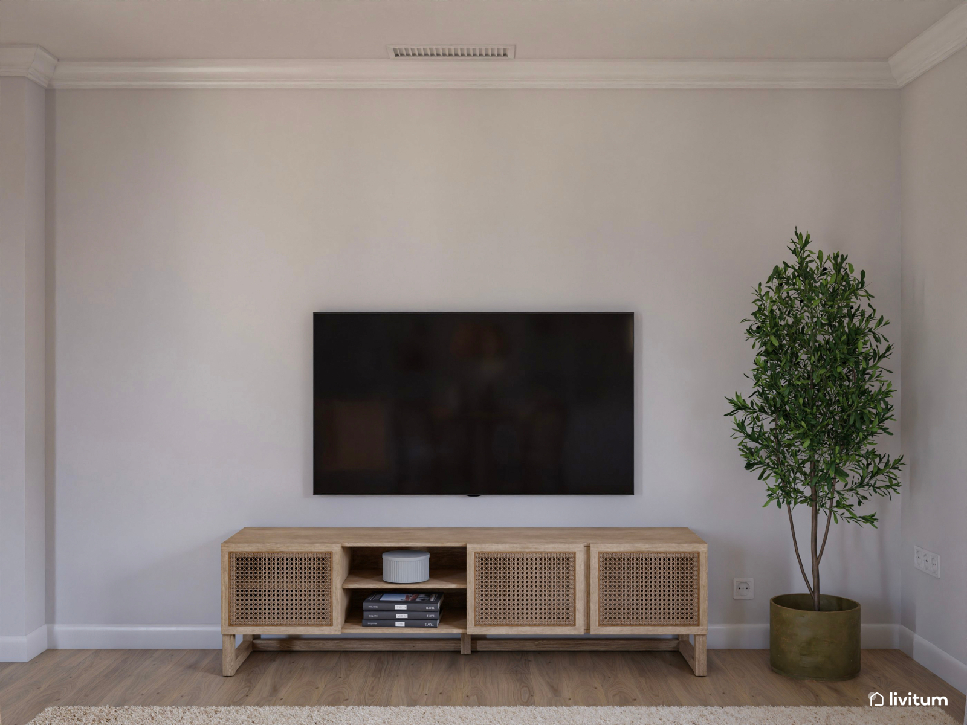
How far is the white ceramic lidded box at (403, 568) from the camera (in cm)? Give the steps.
Opposite edges: (382, 566), (429, 566)
Physical span ≈ 20.0 cm
Span in the image = 429 - 382 = 47 px
Focal length ≈ 690 px
Depth = focal length × physical span / span in the image = 690 × 20.0 / 47 = 293.6 cm
